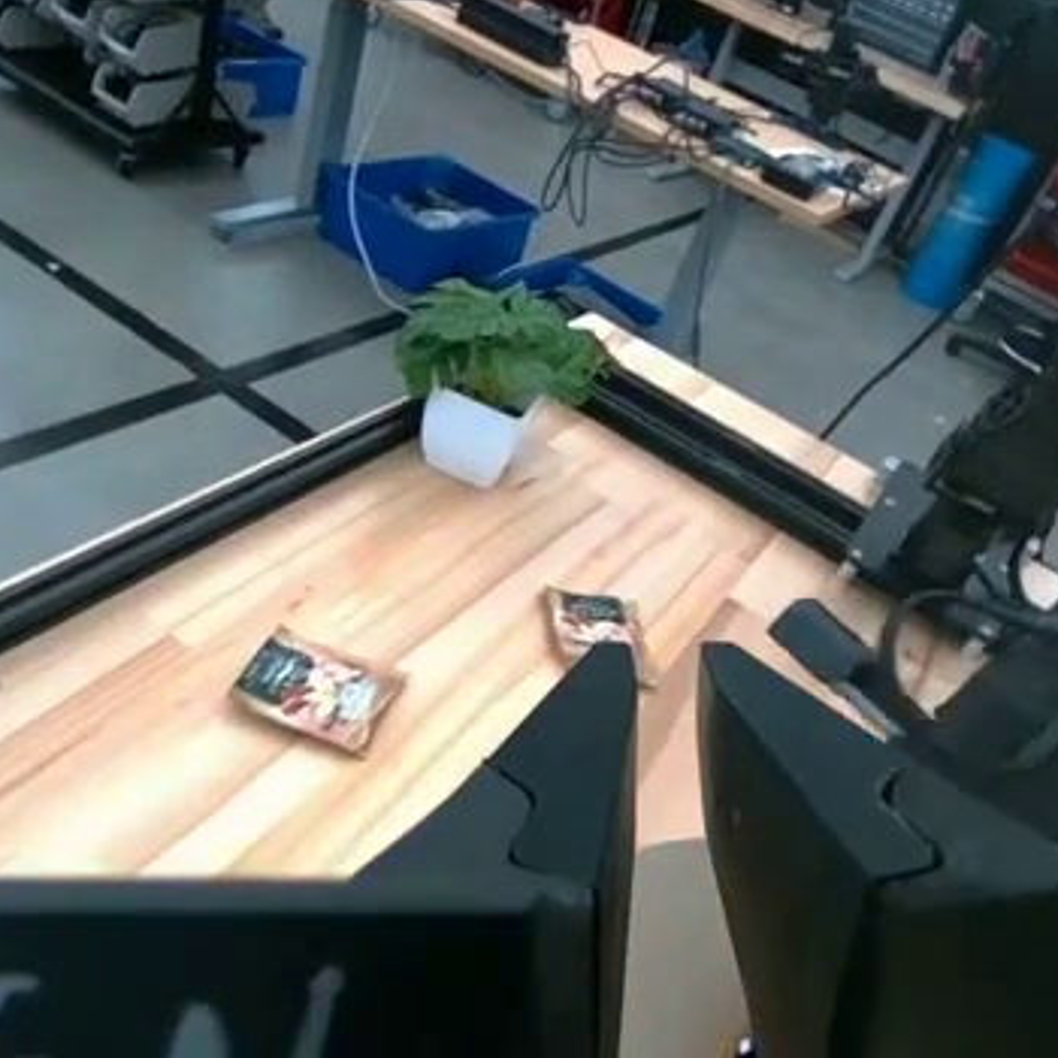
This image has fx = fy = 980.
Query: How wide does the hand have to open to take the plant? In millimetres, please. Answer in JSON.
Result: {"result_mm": 76}
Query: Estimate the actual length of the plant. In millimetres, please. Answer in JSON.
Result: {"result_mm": 132}
